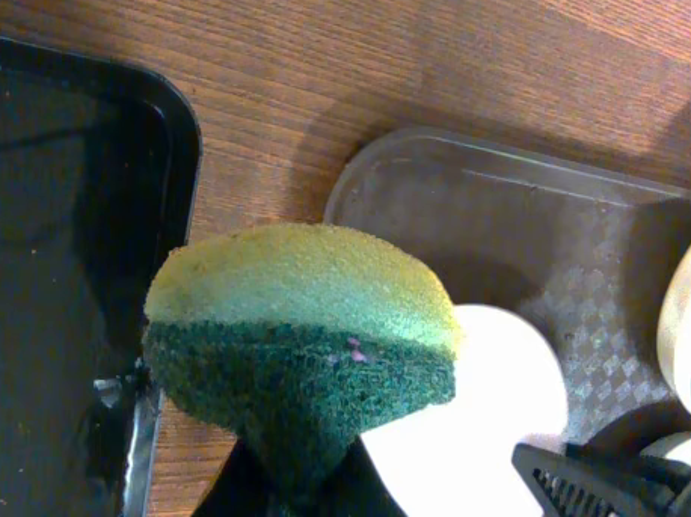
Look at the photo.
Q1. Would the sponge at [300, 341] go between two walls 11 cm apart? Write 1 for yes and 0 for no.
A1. 1

